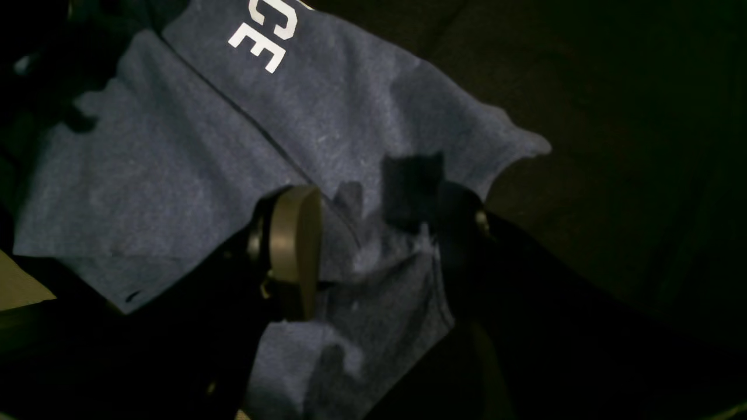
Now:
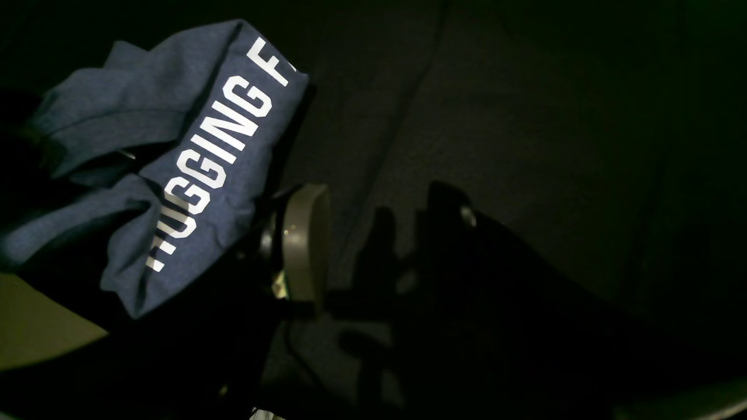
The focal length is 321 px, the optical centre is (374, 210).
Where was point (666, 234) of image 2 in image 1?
[691, 254]
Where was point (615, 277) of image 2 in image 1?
[629, 294]
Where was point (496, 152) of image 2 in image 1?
[531, 128]
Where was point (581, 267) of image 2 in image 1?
[596, 278]
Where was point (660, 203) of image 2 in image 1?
[695, 220]
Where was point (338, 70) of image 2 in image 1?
out of view
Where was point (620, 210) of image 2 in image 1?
[652, 220]
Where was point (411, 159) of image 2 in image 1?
hidden
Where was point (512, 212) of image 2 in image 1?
[535, 204]
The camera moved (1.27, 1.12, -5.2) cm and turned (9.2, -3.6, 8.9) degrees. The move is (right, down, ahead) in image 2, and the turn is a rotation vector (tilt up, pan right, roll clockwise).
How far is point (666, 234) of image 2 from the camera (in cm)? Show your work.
Match in image 1: (691, 254)
Lens distortion: small
Corrected for the turn = (691, 254) rotated by (-9.2, 3.6, -8.9) degrees = (750, 256)
Parallax in x = 750 − 666 = 84 px
Pixels from centre = 750 − 374 = 376 px
Depth = (focal length × move right − pixels from centre × move ahead) ÷ parallax = (321 × 1.27 − 376 × (-5.2)) ÷ 84 = (407.67 − (-1955.2)) ÷ 84 = 2362.87 ÷ 84 = 28.1 cm
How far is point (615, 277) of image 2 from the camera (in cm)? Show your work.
Match in image 1: (629, 294)
Lens distortion: small
Corrected for the turn = (629, 294) rotated by (-9.2, 3.6, -8.9) degrees = (693, 311)
Parallax in x = 693 − 615 = 78 px
Pixels from centre = 693 − 374 = 319 px
Depth = (focal length × move right − pixels from centre × move ahead) ÷ parallax = (321 × 1.27 − 319 × (-5.2)) ÷ 78 = (407.67 − (-1658.8)) ÷ 78 = 2066.47 ÷ 78 = 26.5 cm
